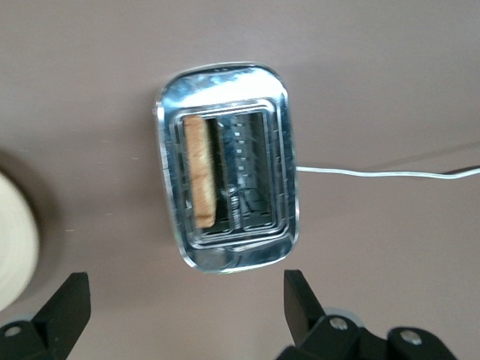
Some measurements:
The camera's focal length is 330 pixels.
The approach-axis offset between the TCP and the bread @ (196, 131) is 202 mm.
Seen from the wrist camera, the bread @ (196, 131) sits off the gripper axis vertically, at 64 mm up.
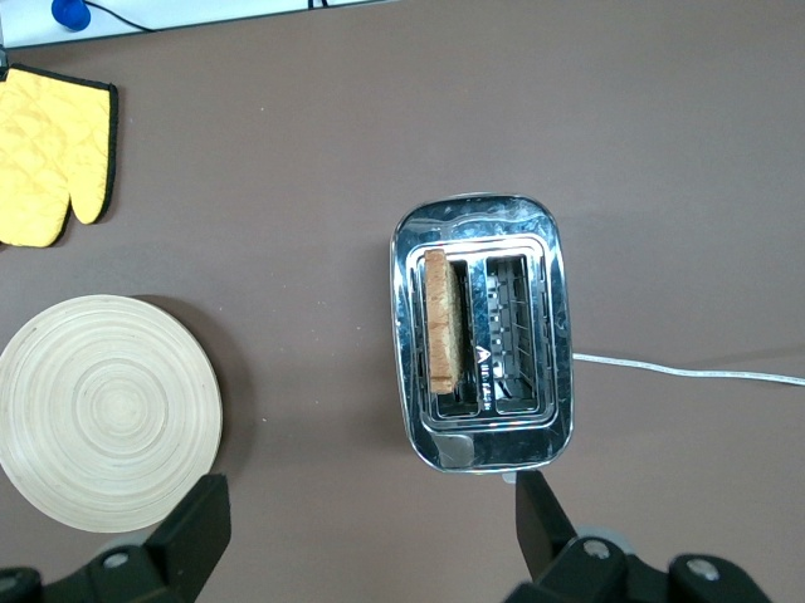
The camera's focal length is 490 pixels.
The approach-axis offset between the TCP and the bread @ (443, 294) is 243 mm.
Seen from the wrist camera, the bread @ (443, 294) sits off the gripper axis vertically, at 39 mm up.
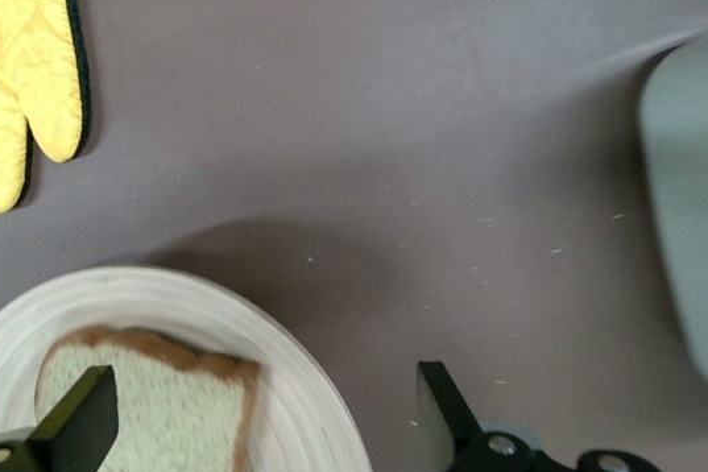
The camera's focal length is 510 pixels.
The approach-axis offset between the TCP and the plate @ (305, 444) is 142 mm.
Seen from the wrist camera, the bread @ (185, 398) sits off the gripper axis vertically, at 90 mm down.
